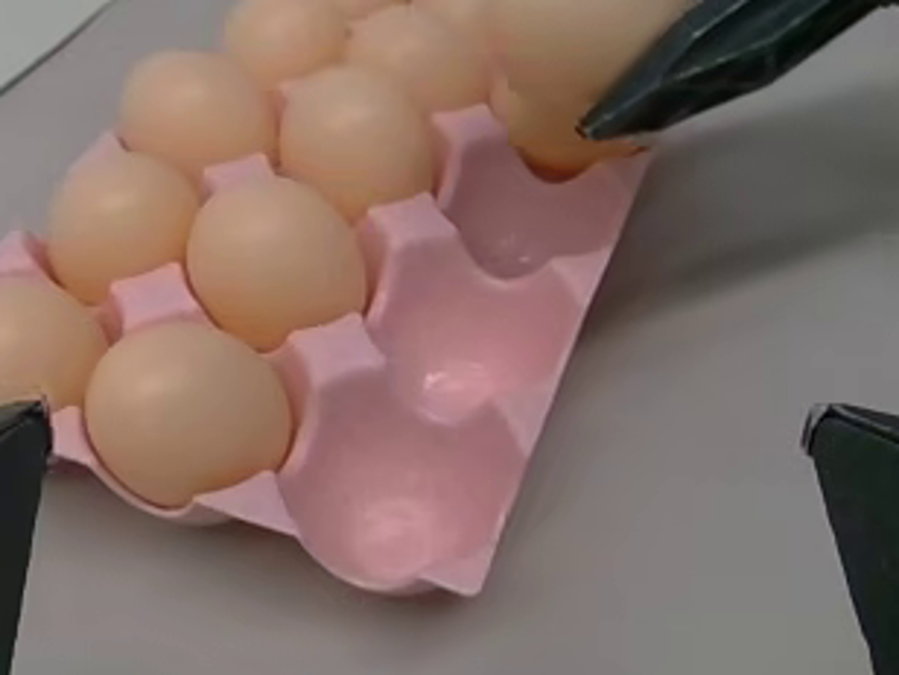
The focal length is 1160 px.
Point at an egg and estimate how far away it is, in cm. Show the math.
Pixel: (188, 410)
Edge pixels: (91, 446), (272, 372)
Size in the image = √((272 - 91)² + (446 - 372)²) = 196 px
Physical size ≈ 3.9 cm
Distance from the camera = focal length · physical size / size in the image = 1160 · 3.9 / 196 = 23.1 cm
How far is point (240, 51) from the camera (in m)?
0.329
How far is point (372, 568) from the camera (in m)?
0.228
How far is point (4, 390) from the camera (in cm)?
23.4
